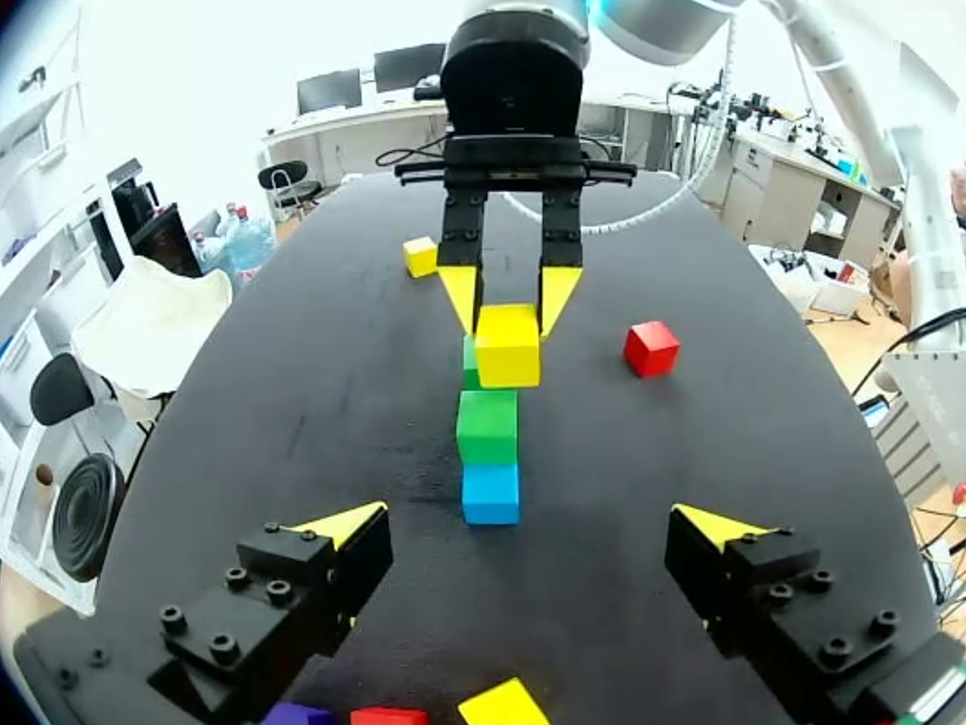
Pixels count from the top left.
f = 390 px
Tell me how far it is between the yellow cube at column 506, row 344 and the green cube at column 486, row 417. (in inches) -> 1.6
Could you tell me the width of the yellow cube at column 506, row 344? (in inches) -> 1.3
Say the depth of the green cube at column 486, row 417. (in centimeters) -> 19.9
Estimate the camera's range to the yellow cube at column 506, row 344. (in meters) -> 0.191
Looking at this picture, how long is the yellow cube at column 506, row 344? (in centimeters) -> 4.5
